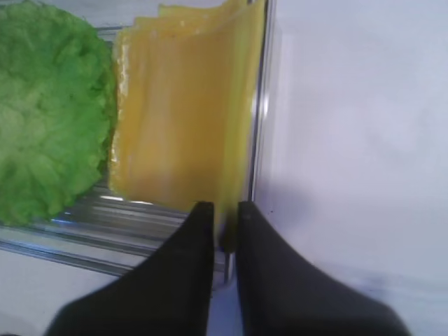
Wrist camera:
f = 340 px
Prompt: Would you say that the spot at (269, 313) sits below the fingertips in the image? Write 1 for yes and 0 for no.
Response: 1

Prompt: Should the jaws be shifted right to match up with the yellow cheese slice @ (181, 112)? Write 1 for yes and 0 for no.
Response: 0

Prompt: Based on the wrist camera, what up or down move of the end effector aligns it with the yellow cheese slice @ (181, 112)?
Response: 2.9cm up

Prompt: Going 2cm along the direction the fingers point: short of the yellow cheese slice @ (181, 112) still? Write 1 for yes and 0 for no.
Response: 1

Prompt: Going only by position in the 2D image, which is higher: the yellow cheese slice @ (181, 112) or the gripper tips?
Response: the yellow cheese slice @ (181, 112)

